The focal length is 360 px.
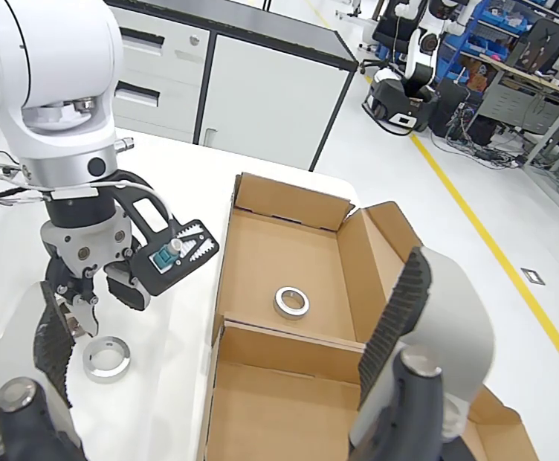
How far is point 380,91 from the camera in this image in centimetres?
366.4

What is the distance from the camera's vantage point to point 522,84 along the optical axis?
153.86 inches

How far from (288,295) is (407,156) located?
3.00 metres

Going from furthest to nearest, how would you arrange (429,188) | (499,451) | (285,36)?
(429,188), (285,36), (499,451)

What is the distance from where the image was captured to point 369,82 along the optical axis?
450.0 cm

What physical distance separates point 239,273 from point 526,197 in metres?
3.62

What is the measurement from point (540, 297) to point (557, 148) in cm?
310.6

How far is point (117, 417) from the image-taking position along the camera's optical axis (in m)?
0.33

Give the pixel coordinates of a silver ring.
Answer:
(105,356)

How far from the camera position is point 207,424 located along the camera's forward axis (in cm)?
29.7

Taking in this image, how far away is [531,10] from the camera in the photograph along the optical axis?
15.431 ft

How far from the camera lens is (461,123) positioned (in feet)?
12.75

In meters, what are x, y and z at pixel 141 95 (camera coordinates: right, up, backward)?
(-0.400, 0.384, -1.014)

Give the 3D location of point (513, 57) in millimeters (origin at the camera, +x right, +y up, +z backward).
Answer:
(2360, 1757, -3900)

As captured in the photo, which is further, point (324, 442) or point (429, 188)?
point (429, 188)

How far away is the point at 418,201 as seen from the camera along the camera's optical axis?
8.725 ft

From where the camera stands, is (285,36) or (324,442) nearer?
(324,442)

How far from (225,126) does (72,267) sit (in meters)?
0.84
